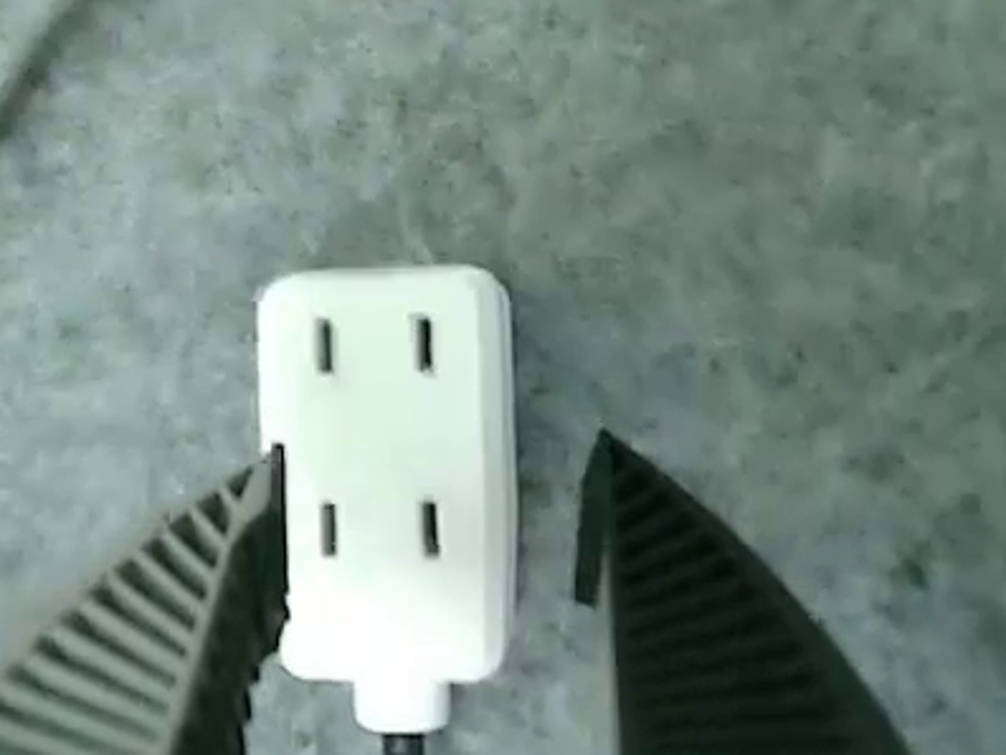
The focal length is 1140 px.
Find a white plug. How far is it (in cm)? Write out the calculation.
Location: (388, 363)
Opposite edges: (381, 270), (399, 731)
Size in the image = sqrt((399 - 381)^2 + (731 - 270)^2) = 461 px
Physical size ≈ 5.9 cm
Depth = focal length * physical size / size in the image = 1140 * 5.9 / 461 = 14.6 cm
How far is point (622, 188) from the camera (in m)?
0.151
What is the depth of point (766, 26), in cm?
14.8
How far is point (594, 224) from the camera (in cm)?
15.2
